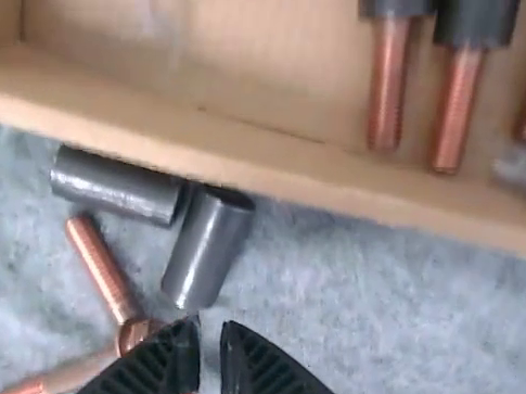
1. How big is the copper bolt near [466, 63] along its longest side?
approximately 0.031 m
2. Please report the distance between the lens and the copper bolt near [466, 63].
approximately 0.122 m
